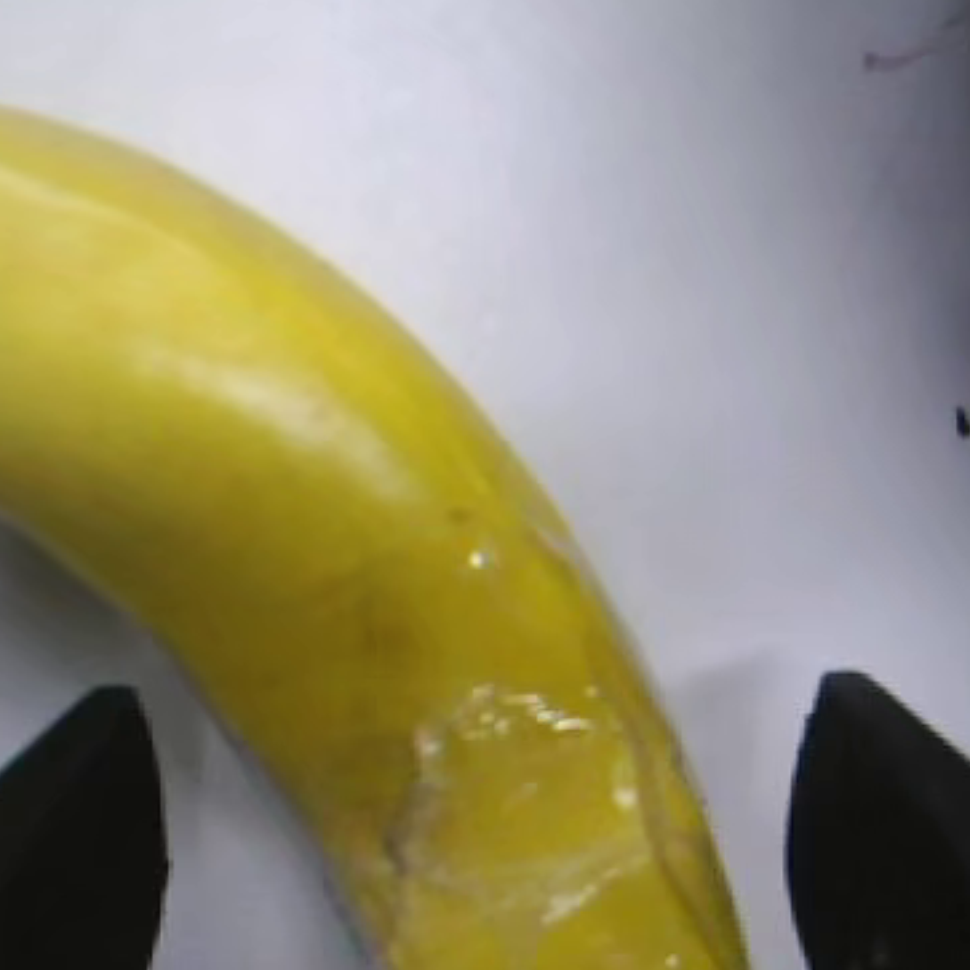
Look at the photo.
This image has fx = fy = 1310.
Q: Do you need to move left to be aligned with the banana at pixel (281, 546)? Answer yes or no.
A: yes
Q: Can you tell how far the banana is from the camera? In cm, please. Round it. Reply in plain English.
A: The banana is at a depth of 10 centimetres.
